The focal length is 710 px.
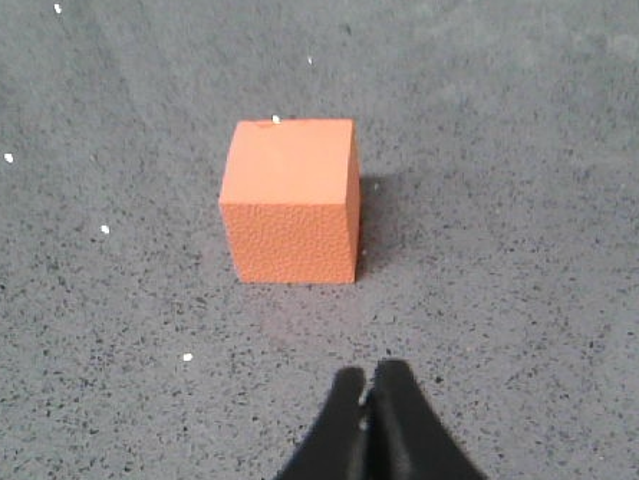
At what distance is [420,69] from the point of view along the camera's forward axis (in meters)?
0.481

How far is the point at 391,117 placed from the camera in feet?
1.473

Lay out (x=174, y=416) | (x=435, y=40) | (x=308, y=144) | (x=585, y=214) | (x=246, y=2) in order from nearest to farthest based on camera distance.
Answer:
(x=174, y=416)
(x=308, y=144)
(x=585, y=214)
(x=435, y=40)
(x=246, y=2)

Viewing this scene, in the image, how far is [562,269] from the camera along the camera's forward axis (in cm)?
35.3

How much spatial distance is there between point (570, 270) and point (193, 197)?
21.4 centimetres

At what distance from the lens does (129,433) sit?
31.9 cm

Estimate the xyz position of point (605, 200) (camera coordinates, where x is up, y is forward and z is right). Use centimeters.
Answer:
(2.2, 38.2, 15.8)

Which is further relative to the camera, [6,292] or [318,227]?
[6,292]

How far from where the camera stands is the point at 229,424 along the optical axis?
1.037 ft

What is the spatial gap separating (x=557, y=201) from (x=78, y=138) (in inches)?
11.77

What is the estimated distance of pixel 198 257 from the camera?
38.4 cm

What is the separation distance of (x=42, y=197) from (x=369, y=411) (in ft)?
1.229

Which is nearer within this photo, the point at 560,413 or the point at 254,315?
the point at 560,413

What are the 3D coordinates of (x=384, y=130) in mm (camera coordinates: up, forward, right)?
(69, 441, 41)

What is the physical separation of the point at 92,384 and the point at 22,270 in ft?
0.295

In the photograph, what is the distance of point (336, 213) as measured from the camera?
0.322 m

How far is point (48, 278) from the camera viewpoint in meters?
0.385

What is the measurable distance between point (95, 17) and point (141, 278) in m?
0.279

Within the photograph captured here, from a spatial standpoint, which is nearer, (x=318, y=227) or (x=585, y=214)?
(x=318, y=227)

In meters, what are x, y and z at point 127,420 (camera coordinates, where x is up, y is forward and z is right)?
(-0.080, 0.323, -0.085)

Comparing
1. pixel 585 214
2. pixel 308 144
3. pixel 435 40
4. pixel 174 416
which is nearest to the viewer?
pixel 174 416

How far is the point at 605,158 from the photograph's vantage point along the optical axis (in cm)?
40.5

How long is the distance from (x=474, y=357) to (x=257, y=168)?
135mm
